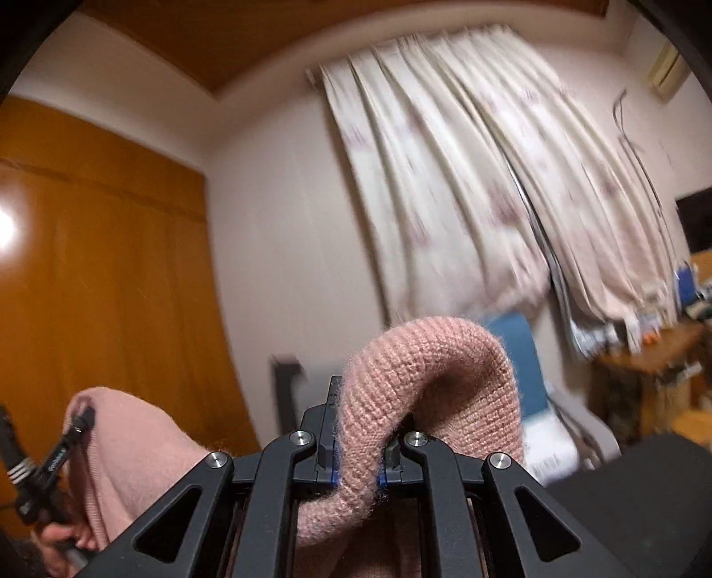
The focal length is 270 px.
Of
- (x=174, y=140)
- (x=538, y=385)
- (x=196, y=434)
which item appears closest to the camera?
(x=538, y=385)

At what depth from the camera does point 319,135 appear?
149.6cm

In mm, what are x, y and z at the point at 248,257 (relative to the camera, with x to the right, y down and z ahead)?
(-670, -341, 1612)

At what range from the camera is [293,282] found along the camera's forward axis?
5.002 ft

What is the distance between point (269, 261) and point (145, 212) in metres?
0.849

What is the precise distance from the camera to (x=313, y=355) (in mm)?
1491

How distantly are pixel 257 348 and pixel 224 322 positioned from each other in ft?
1.019

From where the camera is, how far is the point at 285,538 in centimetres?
4.1

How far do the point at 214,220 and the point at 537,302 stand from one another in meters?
2.044

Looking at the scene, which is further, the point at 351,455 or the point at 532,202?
the point at 532,202

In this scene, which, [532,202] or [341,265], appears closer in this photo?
[532,202]

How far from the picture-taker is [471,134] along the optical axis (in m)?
1.107

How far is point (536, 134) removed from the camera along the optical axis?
3.267 ft

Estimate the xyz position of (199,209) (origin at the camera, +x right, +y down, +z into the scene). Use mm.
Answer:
(-1103, -731, 1627)

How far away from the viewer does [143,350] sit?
1.015 m

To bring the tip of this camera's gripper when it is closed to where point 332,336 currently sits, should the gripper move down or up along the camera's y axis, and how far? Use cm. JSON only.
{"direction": "down", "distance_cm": 9.5}

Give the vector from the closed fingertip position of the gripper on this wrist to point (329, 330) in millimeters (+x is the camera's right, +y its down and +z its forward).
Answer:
(-133, 64, 1338)

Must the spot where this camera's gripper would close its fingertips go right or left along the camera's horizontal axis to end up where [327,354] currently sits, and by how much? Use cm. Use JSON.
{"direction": "left", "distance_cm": 14.9}

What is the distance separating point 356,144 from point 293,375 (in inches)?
51.05

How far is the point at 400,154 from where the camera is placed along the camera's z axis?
1.236 metres

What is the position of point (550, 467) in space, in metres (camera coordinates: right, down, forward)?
(0.615, 0.488, 0.592)

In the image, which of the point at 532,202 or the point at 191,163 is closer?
the point at 532,202

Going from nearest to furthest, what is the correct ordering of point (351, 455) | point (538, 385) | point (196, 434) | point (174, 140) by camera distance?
point (351, 455) < point (538, 385) < point (196, 434) < point (174, 140)

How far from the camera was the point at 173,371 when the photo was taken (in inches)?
45.67

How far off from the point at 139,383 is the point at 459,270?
5.139 feet

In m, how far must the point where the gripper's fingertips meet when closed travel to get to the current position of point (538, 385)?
1.111

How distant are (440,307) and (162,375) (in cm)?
138.3
